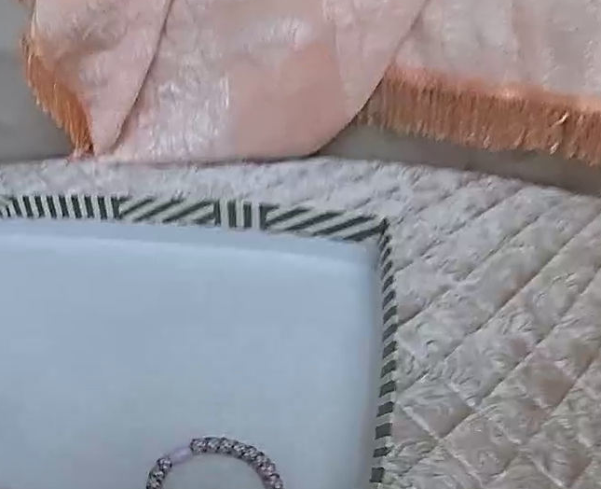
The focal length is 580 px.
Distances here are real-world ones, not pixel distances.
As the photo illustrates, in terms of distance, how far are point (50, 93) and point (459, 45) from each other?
0.351 meters

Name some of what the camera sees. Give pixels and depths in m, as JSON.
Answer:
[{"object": "striped box", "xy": [386, 366], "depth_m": 0.275}]

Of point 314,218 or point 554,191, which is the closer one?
point 314,218

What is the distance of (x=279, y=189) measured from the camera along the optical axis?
46.5 cm

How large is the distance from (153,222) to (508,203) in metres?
0.285

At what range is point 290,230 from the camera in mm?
377

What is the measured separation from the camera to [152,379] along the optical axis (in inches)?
11.50

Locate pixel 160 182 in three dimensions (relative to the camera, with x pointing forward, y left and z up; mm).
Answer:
(478, 116, 54)

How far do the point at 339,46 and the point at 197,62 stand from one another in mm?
124

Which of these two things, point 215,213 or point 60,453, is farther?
point 215,213

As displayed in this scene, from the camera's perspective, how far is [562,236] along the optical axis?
0.429 m

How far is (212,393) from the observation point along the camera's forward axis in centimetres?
28.7

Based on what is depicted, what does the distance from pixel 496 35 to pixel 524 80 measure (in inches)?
1.64

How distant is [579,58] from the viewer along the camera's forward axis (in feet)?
1.378

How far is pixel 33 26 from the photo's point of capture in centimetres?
43.7

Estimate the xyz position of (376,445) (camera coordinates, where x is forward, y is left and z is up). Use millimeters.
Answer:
(240, -36, -85)

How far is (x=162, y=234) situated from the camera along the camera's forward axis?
38.8cm

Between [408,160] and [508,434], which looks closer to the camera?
[508,434]
